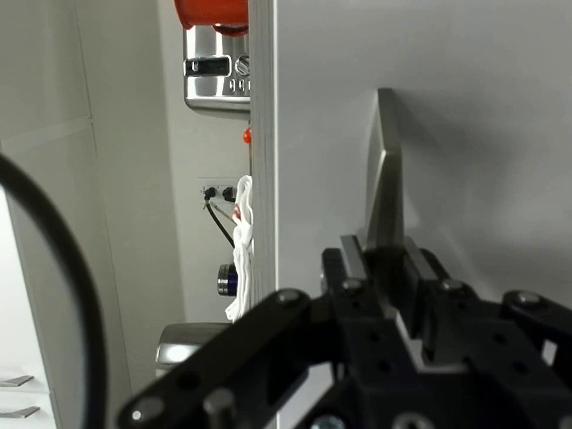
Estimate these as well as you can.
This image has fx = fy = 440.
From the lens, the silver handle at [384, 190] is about 14 cm away.
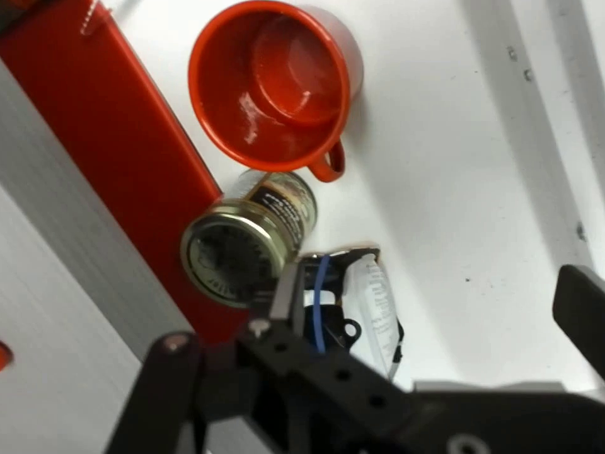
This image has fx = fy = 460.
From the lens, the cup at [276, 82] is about 32 cm away.
